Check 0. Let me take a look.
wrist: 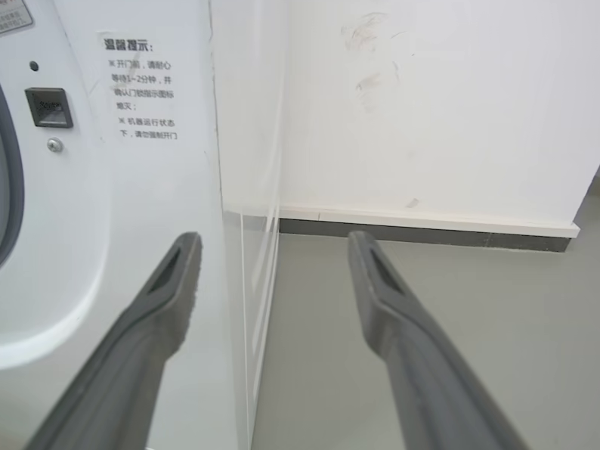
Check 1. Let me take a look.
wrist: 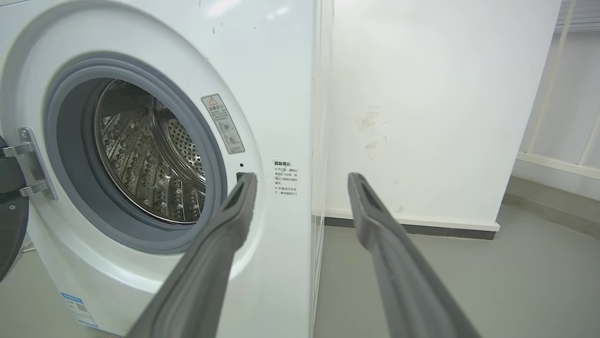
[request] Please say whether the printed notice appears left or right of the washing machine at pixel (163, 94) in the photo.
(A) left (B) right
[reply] B
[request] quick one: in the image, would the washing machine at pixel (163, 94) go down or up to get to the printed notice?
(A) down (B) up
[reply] A
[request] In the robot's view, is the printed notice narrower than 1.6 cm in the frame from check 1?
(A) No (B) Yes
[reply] A
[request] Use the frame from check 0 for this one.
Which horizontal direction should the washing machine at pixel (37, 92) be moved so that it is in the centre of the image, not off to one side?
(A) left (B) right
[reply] B
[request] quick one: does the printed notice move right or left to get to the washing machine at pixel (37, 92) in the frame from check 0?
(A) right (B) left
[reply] B
